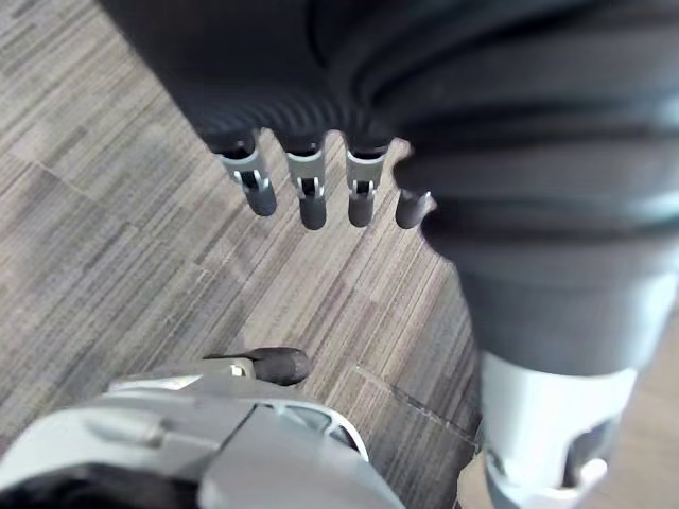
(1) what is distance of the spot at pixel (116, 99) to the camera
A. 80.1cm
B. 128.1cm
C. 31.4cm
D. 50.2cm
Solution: D
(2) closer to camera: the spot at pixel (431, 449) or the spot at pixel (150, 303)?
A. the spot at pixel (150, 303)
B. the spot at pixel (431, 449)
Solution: A
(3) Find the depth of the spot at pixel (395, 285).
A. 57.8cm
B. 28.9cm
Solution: A
